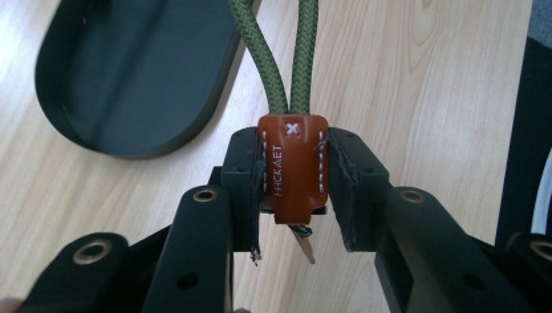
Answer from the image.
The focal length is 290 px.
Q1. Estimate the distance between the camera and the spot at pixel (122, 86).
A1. 26.7 cm.

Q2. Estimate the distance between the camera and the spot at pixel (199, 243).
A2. 6.0 cm.

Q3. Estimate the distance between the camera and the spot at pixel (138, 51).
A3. 27.4 cm.

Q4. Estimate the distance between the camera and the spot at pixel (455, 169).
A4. 25.8 cm.

